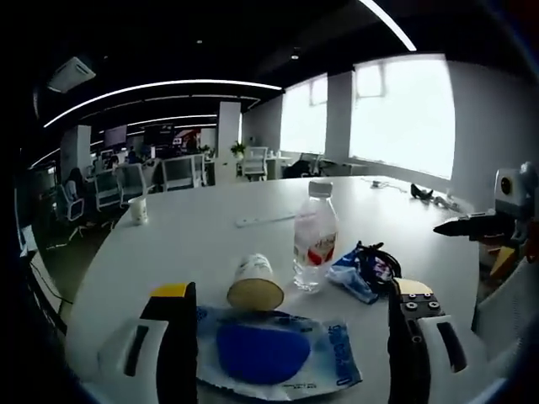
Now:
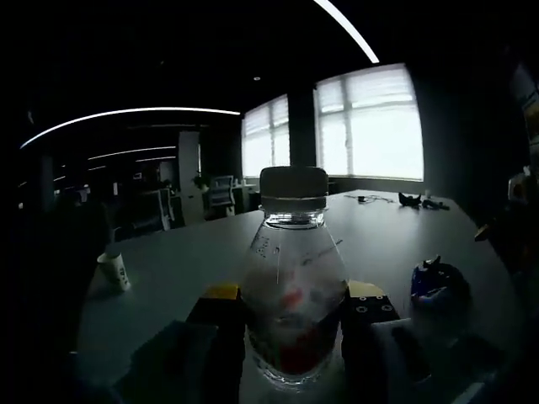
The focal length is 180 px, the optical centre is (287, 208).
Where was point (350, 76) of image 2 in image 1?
[389, 61]
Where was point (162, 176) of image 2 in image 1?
[202, 142]
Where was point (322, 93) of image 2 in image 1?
[360, 75]
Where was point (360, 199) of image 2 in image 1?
[374, 183]
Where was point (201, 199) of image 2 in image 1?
[235, 167]
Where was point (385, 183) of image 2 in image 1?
[410, 173]
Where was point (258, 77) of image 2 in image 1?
[295, 56]
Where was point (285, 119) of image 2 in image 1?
[324, 98]
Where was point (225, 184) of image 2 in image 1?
[259, 155]
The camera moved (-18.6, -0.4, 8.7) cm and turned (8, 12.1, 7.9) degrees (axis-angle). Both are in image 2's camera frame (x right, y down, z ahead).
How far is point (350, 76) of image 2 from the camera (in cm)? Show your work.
Match in image 1: (389, 61)
Lens distortion: too large to triangulate
Depth by eye ≈ 217.9 cm
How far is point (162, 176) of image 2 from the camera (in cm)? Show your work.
Match in image 1: (202, 142)
Lens distortion: too large to triangulate
Depth by eye ≈ 441.6 cm
